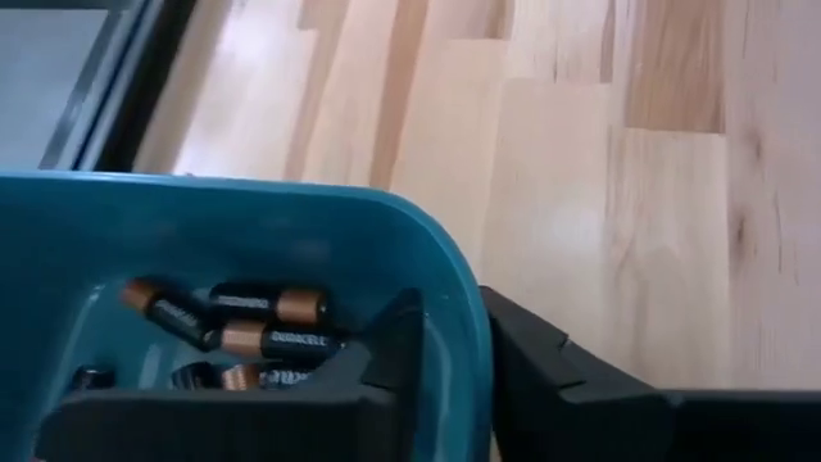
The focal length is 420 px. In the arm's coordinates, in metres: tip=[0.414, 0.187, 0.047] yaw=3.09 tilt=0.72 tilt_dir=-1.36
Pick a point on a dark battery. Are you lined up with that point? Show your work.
Dark battery: at (195, 376)
Spot straight below the gripper: (451, 307)
Error right in the picture ≈ -0.106 m
Error up in the picture ≈ -0.017 m
Picture right, in the arm's axes = (cos(yaw), sin(yaw)) = (cos(3.09), sin(3.09)) = (-0.999, 0.052)
Picture up, in the arm's axes = (-sin(yaw), cos(yaw)) = (-0.052, -0.999)
Move = error right * picture right + error up * picture up = -0.106 * (-0.999, 0.052) + (-0.017) * (-0.052, -0.999) = (0.107, 0.011) m
Target = tip + move = (0.414, 0.187) + (0.107, 0.011) = (0.521, 0.198) m
Distance to move = sqrt(0.107^2 + 0.011^2) = 0.108 m
Lined up (within 0.02 m)? 0.108 >= 0.02, so no
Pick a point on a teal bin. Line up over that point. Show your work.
Teal bin: at (100, 229)
Spot straight below the gripper: (451, 307)
Error right in the picture ≈ -0.120 m
Error up in the picture ≈ 0.031 m
Picture right, in the arm's axes = (cos(yaw), sin(yaw)) = (cos(3.09), sin(3.09)) = (-0.999, 0.052)
Picture up, in the arm's axes = (-sin(yaw), cos(yaw)) = (-0.052, -0.999)
Move = error right * picture right + error up * picture up = -0.120 * (-0.999, 0.052) + 0.031 * (-0.052, -0.999) = (0.118, -0.037) m
Target = tip + move = (0.414, 0.187) + (0.118, -0.037) = (0.532, 0.150) m
Distance to move = sqrt(0.118^2 + (-0.037)^2) = 0.124 m
Lined up already (within 0.02 m)? 0.124 >= 0.02, so no
